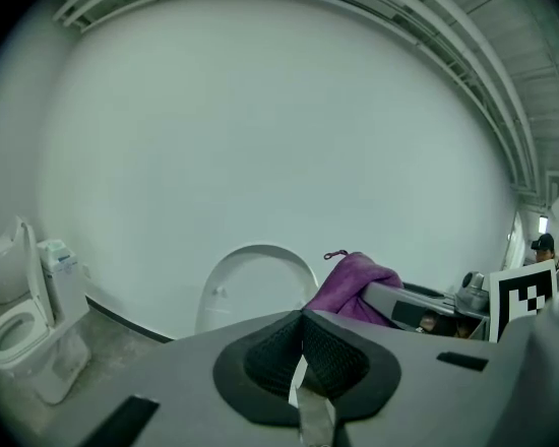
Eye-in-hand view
Where in the image can you see any lid? (Use "can't see it" if it's out of view.)
Answer:
(250, 283)
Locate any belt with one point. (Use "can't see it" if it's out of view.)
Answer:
can't see it
